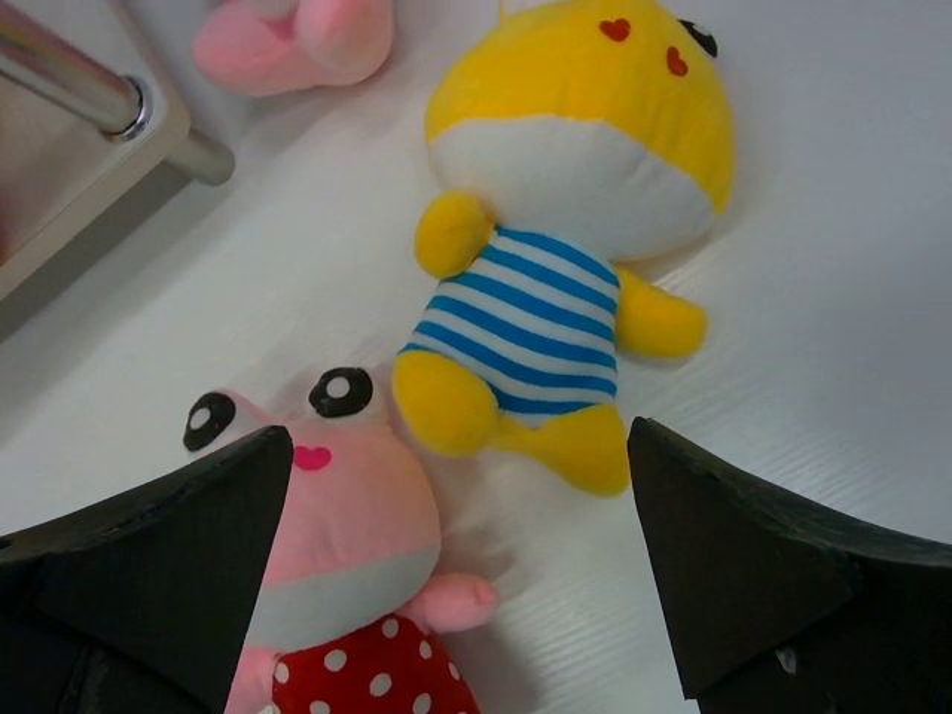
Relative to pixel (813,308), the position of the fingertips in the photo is lower.
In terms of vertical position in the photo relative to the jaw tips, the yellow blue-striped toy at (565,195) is further up.
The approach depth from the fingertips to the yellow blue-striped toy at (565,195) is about 9.5 centimetres.
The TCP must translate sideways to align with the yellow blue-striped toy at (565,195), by 3.6 centimetres to the right.
